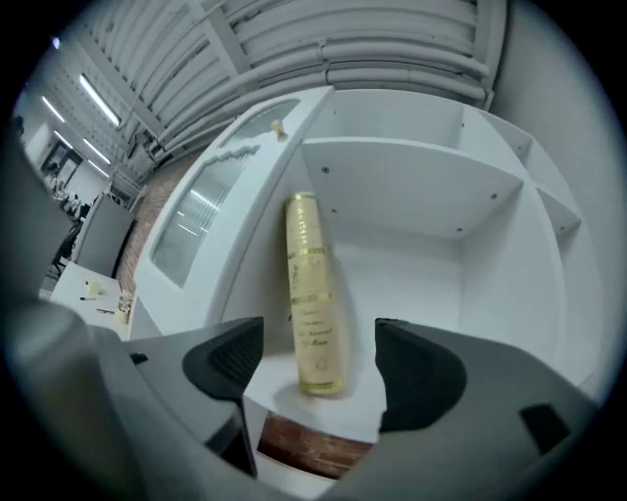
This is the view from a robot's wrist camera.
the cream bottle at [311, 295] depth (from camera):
14.0 centimeters
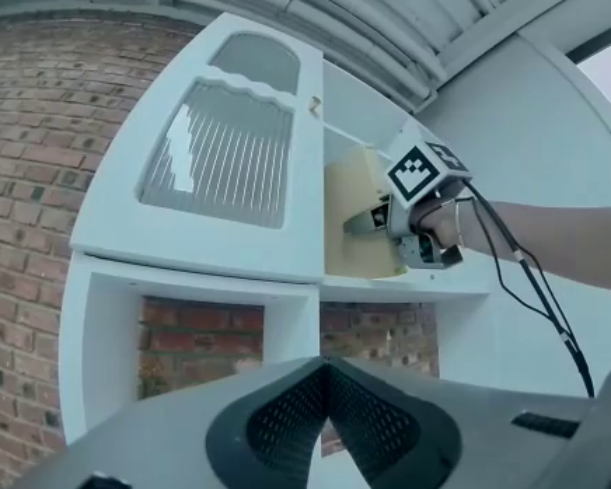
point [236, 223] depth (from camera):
25.0 centimeters
